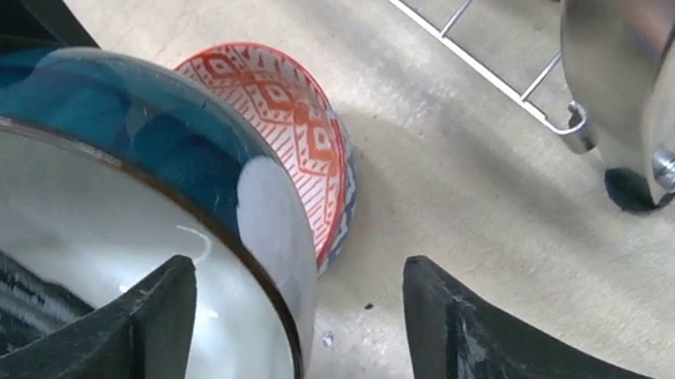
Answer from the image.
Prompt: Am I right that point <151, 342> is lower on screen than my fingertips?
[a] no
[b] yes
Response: b

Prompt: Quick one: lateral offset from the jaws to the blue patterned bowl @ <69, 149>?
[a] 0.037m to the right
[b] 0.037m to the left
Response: b

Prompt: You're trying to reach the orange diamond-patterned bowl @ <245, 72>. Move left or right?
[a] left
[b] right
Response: a

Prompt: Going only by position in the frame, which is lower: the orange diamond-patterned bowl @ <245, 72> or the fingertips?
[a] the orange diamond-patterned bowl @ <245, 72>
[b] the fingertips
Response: b

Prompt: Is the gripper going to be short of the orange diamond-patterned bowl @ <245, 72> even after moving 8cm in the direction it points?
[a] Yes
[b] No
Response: a

